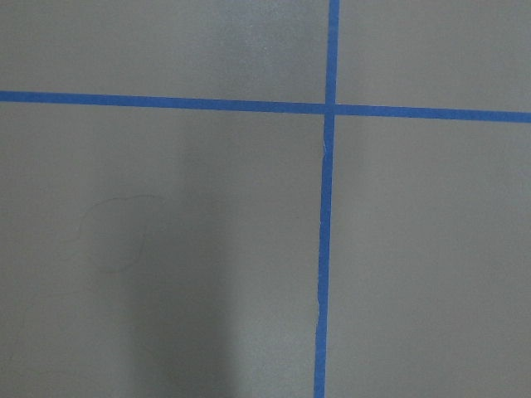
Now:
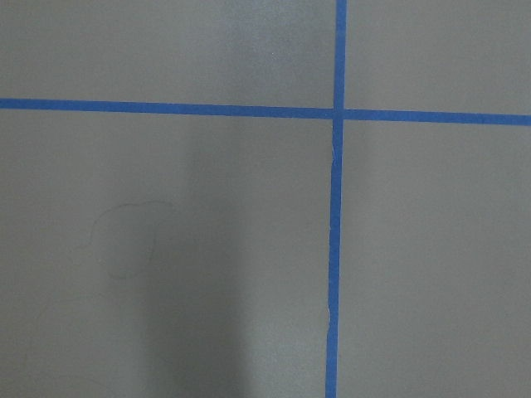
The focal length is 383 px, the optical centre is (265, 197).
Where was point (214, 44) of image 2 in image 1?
[206, 38]
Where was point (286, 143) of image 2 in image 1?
[278, 138]
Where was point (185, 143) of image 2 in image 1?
[177, 136]
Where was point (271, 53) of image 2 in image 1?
[264, 48]
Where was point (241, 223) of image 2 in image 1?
[231, 217]
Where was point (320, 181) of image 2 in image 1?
[311, 176]
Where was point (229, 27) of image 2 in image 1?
[222, 21]
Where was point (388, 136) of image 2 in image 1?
[379, 132]
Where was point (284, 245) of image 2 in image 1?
[275, 240]
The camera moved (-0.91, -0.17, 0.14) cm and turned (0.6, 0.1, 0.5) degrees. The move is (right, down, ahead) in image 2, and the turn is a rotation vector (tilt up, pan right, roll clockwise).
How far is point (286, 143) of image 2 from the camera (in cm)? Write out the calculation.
In image 1: (278, 138)
Lens distortion: small
Without the rotation = (278, 138) rotated by (-0.6, -0.1, -0.5) degrees = (277, 142)
Parallax in x = 277 - 286 = -9 px, too small to triangulate
Depth ≈ 36.8 cm
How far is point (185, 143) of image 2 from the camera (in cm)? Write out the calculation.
In image 1: (177, 136)
Lens distortion: small
Without the rotation = (177, 136) rotated by (-0.6, -0.1, -0.5) degrees = (176, 141)
Parallax in x = 176 - 185 = -9 px, too small to triangulate
Depth ≈ 36.8 cm
